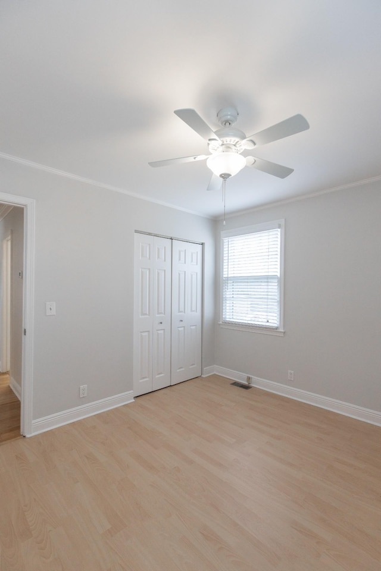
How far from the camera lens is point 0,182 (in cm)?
241

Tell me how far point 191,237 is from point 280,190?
143cm

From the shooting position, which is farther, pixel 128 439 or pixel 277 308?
pixel 277 308

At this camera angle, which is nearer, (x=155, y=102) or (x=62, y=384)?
(x=155, y=102)

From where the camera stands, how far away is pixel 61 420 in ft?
9.04

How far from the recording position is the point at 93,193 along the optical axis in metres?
3.02

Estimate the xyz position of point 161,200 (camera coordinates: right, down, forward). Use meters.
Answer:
(-0.38, -1.12, 3.62)

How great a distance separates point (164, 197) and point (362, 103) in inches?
90.0

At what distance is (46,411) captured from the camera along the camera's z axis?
8.77 feet

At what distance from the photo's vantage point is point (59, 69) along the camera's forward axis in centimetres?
146

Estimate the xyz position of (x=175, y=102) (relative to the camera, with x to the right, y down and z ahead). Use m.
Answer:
(-0.10, -1.15, 1.71)

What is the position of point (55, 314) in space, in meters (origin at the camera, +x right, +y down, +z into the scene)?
(-1.35, 0.30, 2.74)

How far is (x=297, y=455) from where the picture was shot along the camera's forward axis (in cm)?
231

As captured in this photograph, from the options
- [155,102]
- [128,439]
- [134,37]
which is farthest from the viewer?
[128,439]

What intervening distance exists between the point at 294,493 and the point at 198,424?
1110mm

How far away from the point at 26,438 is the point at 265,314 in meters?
3.04

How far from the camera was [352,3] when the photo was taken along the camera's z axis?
1.10 m

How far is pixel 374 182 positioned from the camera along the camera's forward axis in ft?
9.39

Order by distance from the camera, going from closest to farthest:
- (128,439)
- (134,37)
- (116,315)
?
(134,37), (128,439), (116,315)

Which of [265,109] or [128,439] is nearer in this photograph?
[265,109]

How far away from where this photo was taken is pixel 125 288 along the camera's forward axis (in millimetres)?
3314

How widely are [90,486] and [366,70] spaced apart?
3.08 m

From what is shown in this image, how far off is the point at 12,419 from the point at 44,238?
6.37 ft
